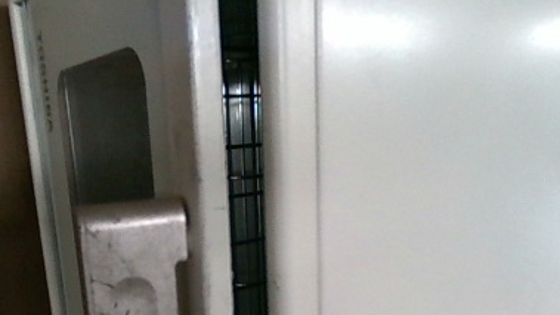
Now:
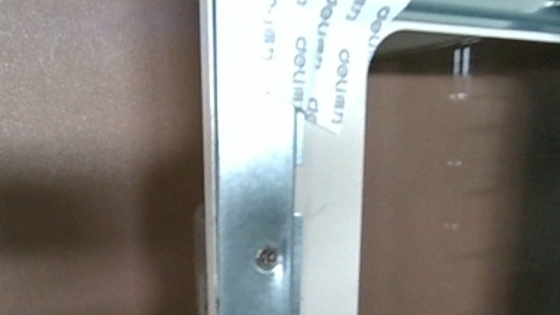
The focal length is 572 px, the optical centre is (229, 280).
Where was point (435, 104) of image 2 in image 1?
out of view
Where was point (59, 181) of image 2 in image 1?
out of view
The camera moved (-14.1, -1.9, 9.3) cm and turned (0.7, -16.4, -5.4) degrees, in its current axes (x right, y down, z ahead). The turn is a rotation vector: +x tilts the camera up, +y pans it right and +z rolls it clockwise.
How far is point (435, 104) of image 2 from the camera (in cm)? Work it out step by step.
Same point in image 1: out of view, so can't triangulate
Depth by eye ≈ 19.9 cm
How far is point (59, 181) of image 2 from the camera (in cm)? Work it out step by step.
Same point in image 1: out of view, so can't triangulate
Depth by eye ≈ 16.1 cm
